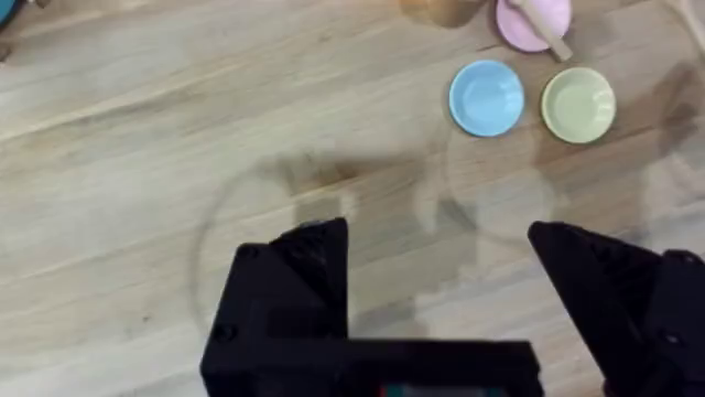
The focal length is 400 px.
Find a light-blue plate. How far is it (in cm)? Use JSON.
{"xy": [486, 100], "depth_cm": 42.3}
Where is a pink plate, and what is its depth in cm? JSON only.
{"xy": [510, 17], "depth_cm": 41.9}
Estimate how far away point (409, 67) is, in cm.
42.2
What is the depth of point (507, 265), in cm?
43.0
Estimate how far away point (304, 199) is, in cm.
41.7
